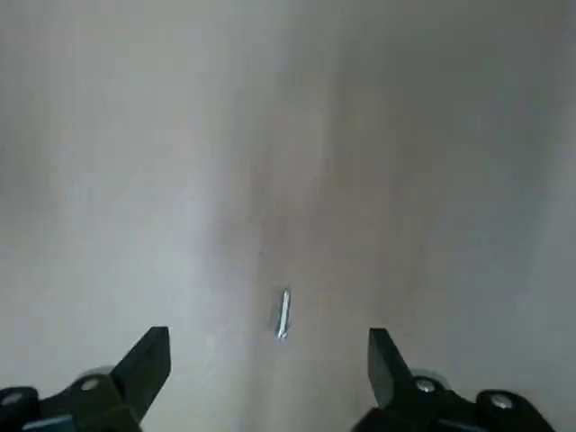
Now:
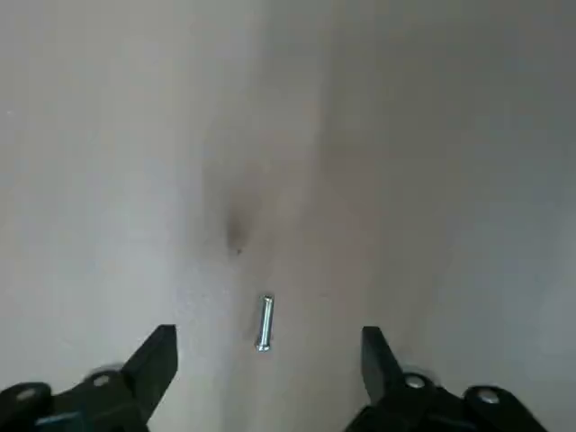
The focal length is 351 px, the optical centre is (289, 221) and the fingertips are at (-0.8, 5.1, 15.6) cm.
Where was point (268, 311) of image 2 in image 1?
[285, 302]
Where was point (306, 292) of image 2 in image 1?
[318, 286]
